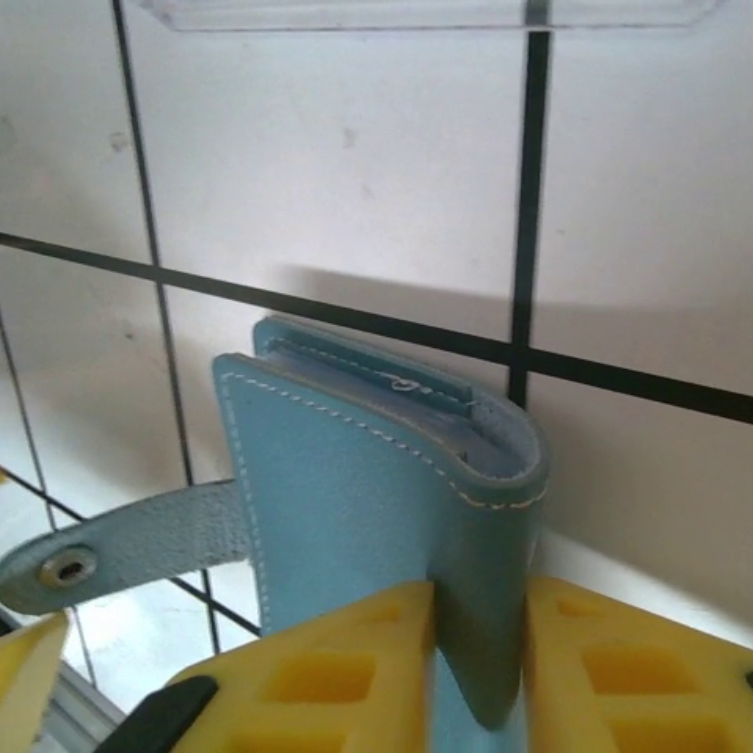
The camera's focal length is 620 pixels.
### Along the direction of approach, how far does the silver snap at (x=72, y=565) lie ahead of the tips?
2.7 centimetres

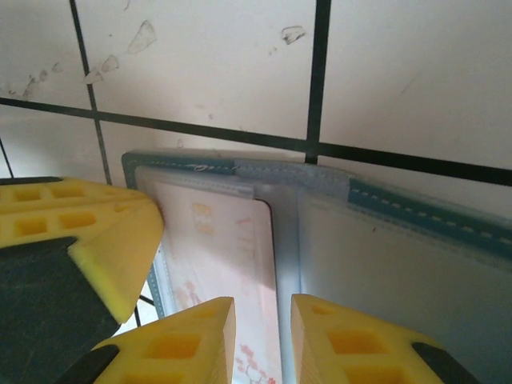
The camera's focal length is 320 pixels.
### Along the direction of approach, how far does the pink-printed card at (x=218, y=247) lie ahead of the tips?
2.9 centimetres

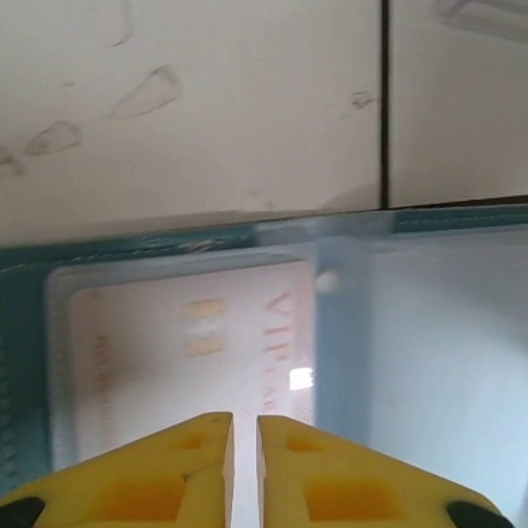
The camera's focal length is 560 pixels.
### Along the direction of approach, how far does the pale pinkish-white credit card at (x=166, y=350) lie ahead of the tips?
2.4 centimetres

